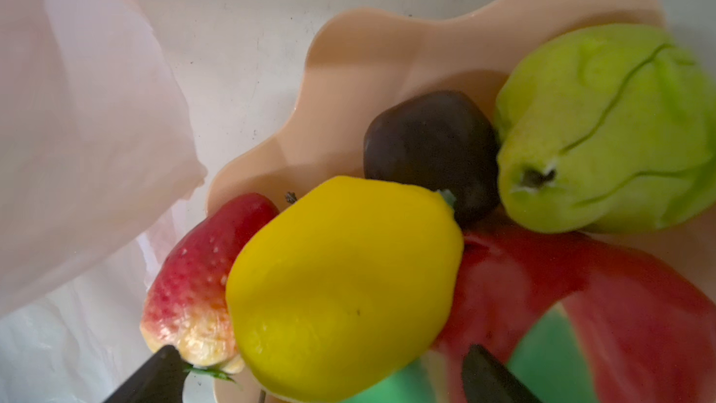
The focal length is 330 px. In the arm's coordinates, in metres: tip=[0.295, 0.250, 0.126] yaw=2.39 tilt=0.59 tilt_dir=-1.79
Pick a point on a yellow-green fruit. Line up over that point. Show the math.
Yellow-green fruit: pixel (625, 140)
Where the gripper would land: (316, 364)
Gap right in the image ~ 0.086 m
Gap up in the image ~ 0.061 m
Image right, in the arm's axes = (cos(yaw), sin(yaw)) = (cos(2.39), sin(2.39)) = (-0.731, 0.683)
Image up, in the arm's axes = (-sin(yaw), cos(yaw)) = (-0.683, -0.731)
Move = gap right * image right + gap up * image up = 0.086 * (-0.731, 0.683) + 0.061 * (-0.683, -0.731) = (-0.105, 0.014) m
Goal = tip + move = (0.295, 0.250) + (-0.105, 0.014) = (0.190, 0.264) m
Length of the move = sqrt((-0.105)**2 + 0.014**2) = 0.106 m
Lined up before moving (within 0.02 m)? 0.106 >= 0.02, so no
